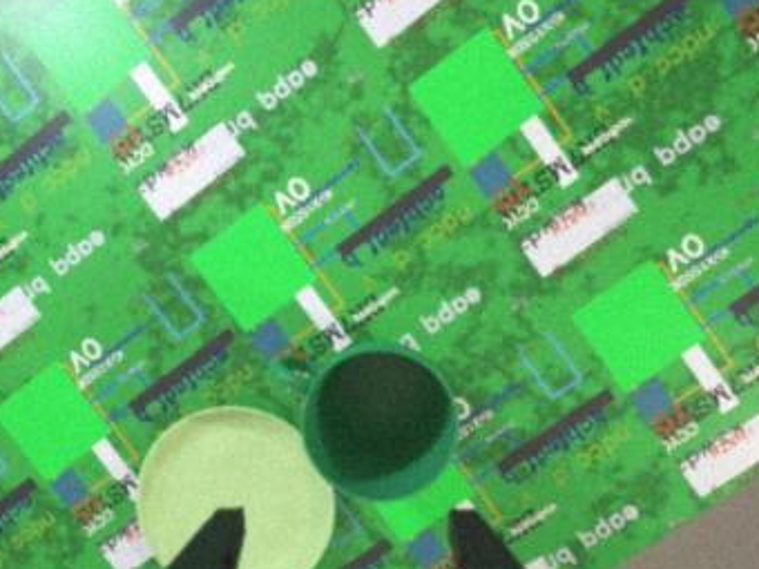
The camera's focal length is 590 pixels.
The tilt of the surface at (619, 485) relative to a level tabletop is 0°.
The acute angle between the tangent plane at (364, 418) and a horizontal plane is 1°.
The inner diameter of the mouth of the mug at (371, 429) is 8.6 cm.
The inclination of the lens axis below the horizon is 88°.
